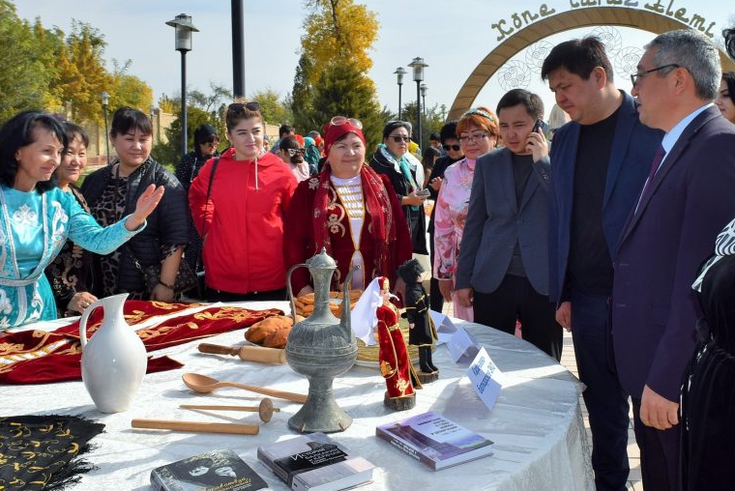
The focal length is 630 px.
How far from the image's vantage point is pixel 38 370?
6.70 feet

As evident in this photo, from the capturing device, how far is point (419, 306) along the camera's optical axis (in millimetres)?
1975

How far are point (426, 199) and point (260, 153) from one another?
2.76 meters

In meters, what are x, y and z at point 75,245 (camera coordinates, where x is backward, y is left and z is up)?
(-3.34, 1.52, 0.00)

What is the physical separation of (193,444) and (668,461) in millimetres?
1350

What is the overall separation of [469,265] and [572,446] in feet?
5.57

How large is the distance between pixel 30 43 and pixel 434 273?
27.9m

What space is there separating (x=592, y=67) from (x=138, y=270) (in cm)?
257

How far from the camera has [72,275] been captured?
3.37 m

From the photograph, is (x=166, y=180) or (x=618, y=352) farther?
(x=166, y=180)

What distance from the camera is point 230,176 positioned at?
11.9 feet

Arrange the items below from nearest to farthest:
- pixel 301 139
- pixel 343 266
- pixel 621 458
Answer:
pixel 621 458 → pixel 343 266 → pixel 301 139

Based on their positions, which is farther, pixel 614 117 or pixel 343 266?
pixel 343 266

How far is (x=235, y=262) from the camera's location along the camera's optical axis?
3572mm

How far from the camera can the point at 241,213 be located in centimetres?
356

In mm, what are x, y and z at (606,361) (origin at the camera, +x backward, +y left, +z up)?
(-2470, -948, -456)

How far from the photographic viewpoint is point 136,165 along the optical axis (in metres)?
3.63

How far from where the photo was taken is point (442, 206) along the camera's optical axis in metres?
4.12

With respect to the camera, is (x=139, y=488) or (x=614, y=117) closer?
(x=139, y=488)

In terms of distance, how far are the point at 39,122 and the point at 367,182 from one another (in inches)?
60.7

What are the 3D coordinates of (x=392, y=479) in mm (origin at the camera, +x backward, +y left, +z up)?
(-1317, -52, -481)

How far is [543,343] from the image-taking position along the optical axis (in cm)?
315

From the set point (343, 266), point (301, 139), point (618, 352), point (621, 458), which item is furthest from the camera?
point (301, 139)
